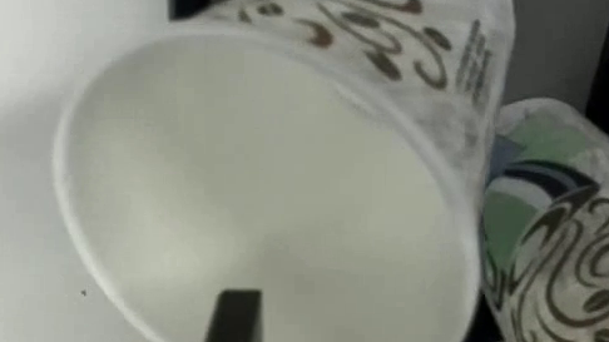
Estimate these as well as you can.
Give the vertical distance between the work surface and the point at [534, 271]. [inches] 3.1
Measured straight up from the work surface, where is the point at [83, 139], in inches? 3.8
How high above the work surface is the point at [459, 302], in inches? 5.8
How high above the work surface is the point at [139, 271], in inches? 3.9
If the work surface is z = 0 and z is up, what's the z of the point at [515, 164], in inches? 1.6
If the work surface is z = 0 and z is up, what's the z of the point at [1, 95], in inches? 0.0
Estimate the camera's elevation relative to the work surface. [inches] 10.4
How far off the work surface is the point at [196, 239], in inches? 3.8
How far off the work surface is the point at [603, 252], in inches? 3.5
